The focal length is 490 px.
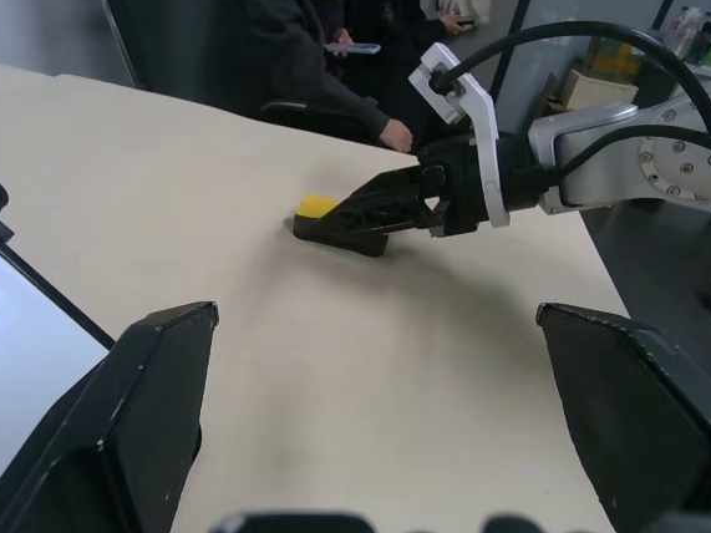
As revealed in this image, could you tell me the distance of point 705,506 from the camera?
2.41 inches

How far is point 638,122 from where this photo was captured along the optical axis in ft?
0.912

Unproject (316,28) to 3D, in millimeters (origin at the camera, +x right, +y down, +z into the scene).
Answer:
(-81, -498, 1028)

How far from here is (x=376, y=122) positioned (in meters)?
1.037

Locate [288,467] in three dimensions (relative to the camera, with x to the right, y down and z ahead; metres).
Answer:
(-0.031, 0.094, 0.225)

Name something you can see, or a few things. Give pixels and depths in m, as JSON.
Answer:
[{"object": "seated person", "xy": [303, 39], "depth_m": 0.985}, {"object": "eraser", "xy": [315, 207], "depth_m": 0.395}]

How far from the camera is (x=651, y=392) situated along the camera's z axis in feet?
0.225

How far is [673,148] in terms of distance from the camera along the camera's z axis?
0.884 feet

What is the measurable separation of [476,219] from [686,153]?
11.8cm

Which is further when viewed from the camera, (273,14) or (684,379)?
(273,14)

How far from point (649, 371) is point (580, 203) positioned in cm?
26.5

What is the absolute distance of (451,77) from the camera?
0.282 metres

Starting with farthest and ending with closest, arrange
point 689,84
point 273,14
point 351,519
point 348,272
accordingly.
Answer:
1. point 273,14
2. point 348,272
3. point 689,84
4. point 351,519

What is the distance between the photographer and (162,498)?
0.070 m

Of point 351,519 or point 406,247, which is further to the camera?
point 406,247

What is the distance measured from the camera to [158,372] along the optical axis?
7.0cm

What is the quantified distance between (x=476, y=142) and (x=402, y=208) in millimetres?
64
